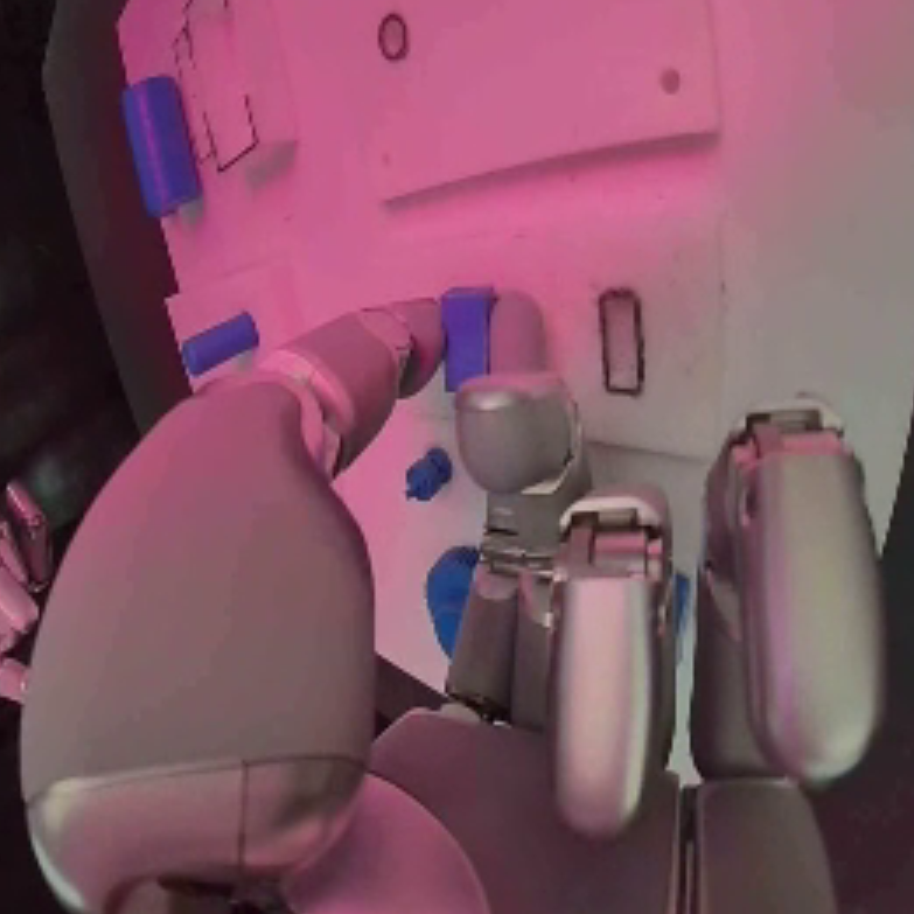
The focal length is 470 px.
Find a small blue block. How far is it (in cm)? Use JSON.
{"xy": [155, 117], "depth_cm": 20.8}
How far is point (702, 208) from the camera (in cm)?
9.8
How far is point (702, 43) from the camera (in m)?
0.081
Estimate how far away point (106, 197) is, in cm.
36.9
